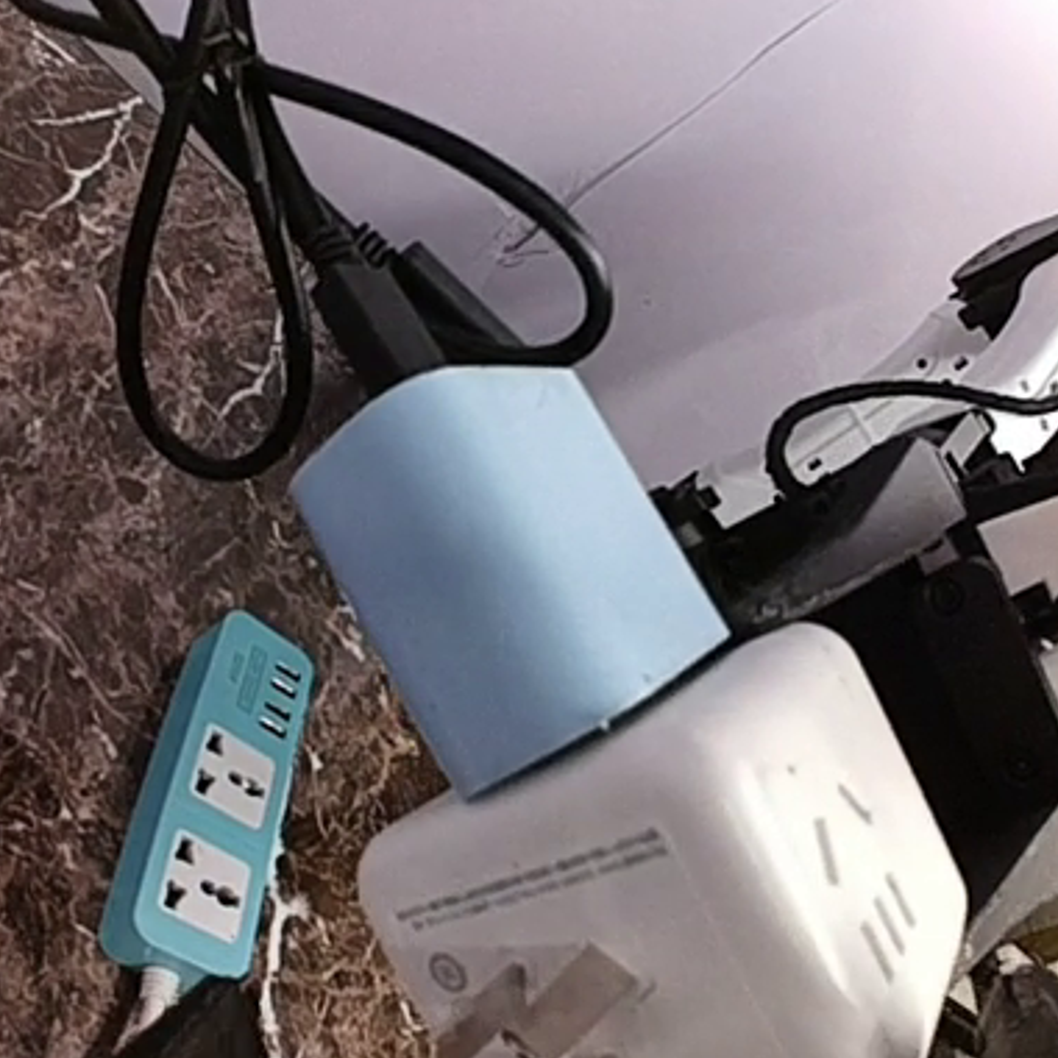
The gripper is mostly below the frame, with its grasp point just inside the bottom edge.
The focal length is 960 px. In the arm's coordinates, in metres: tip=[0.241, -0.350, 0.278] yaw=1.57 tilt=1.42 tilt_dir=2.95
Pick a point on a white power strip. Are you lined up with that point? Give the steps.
White power strip: at (708, 914)
Spot straight below the gripper: (637, 1037)
Error right in the picture ≈ -0.008 m (measured in the arm's xy plane; from this camera angle, the point appears right of the landing spot)
Error up in the picture ≈ 0.006 m
Picture right, in the arm's axes = (cos(yaw), sin(yaw)) = (cos(1.57), sin(1.57)) = (0.001, 1.000)
Picture up, in the arm's axes = (-sin(yaw), cos(yaw)) = (-1.000, 0.001)
Move = error right × picture right + error up × picture up = -0.008 × (0.001, 1.000) + 0.006 × (-1.000, 0.001) = (-0.006, -0.008) m
Goal = tip + move = (0.241, -0.350) + (-0.006, -0.008) = (0.235, -0.358) m
Distance to move = √((-0.006)² + (-0.008)²) = 0.010 m
Lined up (within 0.02 m)? 0.010 < 0.02, so yes
